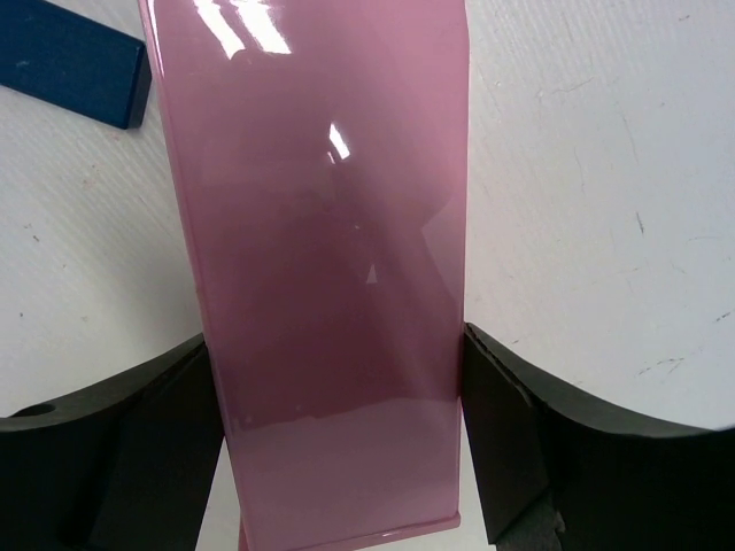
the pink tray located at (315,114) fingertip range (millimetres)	72
